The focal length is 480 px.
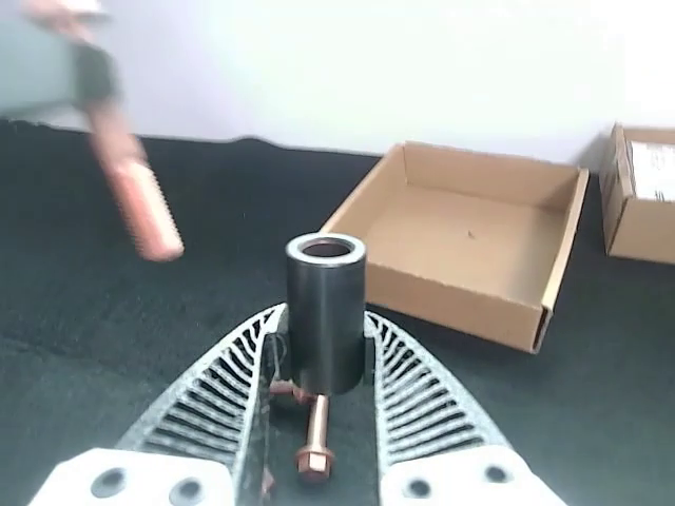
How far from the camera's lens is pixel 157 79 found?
53.1 cm

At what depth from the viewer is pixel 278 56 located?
466 mm

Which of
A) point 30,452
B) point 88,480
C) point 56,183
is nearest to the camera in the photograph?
point 88,480

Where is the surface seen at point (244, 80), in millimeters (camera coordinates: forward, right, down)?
(496, -92, -171)

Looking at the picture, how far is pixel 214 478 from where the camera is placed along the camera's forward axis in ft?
0.24

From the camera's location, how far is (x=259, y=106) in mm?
508

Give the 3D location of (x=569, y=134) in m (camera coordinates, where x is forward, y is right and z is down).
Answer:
(0.417, 0.204, -0.097)

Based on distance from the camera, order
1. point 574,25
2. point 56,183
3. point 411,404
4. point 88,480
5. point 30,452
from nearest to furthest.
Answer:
point 88,480, point 411,404, point 30,452, point 574,25, point 56,183

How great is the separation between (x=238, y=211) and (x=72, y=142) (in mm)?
305

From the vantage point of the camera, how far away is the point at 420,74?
429 mm

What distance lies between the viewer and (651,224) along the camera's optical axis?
31.8cm

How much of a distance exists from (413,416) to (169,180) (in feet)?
1.49

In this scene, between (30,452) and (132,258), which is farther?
(132,258)

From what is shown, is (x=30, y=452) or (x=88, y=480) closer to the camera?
(x=88, y=480)

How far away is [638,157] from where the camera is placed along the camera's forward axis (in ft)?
1.22

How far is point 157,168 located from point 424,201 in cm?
29.3

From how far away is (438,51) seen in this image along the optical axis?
41.2 centimetres

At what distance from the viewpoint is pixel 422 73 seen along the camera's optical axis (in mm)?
429

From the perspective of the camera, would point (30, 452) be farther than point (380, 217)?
No

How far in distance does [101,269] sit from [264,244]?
13.3cm

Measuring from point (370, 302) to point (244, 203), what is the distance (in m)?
0.18

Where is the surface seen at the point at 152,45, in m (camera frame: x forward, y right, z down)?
(0.508, -0.191, -0.211)

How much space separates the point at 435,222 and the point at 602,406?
17.7cm
